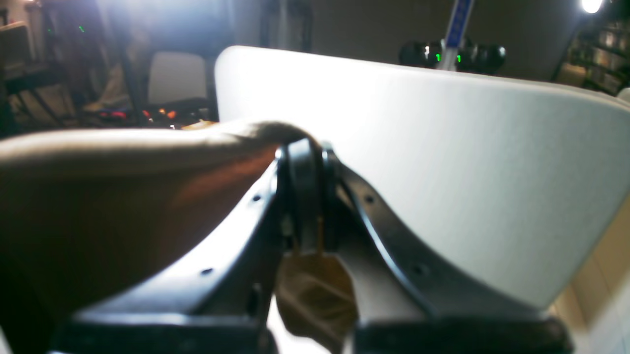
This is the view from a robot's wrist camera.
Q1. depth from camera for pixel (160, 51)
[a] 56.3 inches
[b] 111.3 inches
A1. a

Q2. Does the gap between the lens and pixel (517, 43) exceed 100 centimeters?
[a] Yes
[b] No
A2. a

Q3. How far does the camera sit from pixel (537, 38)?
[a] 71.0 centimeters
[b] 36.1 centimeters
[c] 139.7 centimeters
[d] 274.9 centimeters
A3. c

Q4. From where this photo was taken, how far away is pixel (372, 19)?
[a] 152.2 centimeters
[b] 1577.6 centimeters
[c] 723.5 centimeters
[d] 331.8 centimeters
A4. a

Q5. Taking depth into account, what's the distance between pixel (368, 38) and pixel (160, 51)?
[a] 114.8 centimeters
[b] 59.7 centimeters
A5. a

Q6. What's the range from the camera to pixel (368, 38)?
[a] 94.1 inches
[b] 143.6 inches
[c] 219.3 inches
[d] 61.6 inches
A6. d

